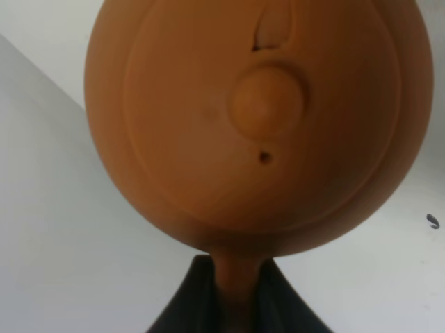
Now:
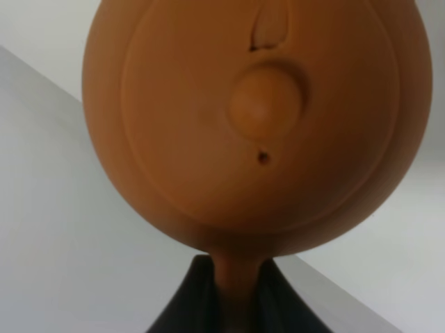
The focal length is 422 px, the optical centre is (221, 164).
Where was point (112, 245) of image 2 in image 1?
[56, 224]
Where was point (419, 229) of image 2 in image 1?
[366, 240]
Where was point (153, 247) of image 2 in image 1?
[99, 230]
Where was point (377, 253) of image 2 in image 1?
[322, 259]
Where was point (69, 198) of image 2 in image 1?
[16, 170]
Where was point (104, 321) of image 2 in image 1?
[39, 301]
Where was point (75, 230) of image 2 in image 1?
[18, 204]
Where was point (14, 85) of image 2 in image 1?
out of view
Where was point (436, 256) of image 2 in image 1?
[378, 267]
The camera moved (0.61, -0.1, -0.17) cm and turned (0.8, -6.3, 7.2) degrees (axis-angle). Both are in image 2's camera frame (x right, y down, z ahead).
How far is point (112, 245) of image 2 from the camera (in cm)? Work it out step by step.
In image 1: (56, 224)
Lens distortion: small
Corrected for the turn = (56, 224) rotated by (-0.8, 6.3, -7.2) degrees = (116, 245)
Parallax in x = 116 - 112 = 4 px, too small to triangulate
Estimated depth ≈ 46.1 cm
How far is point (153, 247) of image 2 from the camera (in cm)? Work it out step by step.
In image 1: (99, 230)
Lens distortion: small
Corrected for the turn = (99, 230) rotated by (-0.8, 6.3, -7.2) degrees = (157, 246)
Parallax in x = 157 - 153 = 4 px, too small to triangulate
Estimated depth ≈ 46.4 cm
